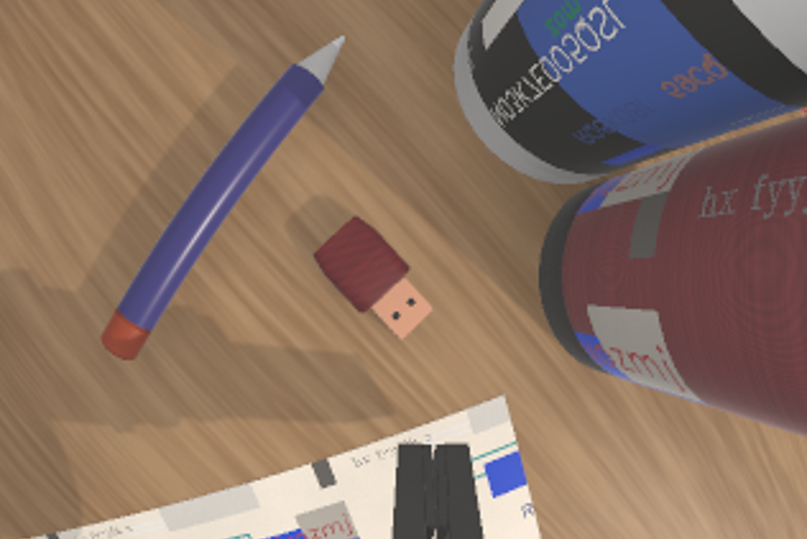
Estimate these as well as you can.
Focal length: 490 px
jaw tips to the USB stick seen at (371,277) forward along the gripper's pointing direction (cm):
3.3
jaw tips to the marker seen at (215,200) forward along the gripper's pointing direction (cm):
3.8
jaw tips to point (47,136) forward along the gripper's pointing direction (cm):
5.6
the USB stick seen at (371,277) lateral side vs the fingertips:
left
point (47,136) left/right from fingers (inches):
4.5 to the left
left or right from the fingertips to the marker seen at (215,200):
left
